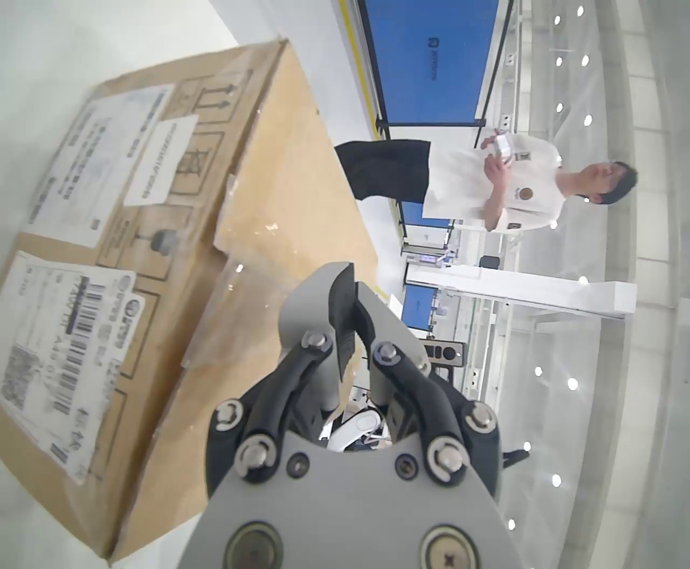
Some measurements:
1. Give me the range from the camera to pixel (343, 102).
approx. 2012 millimetres
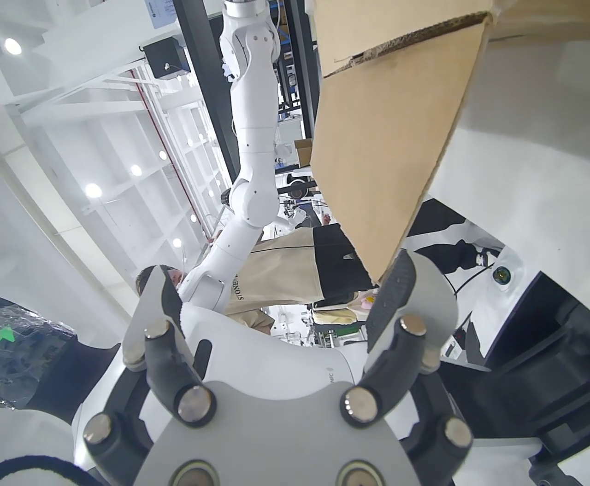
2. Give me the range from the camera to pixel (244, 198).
approx. 518 millimetres
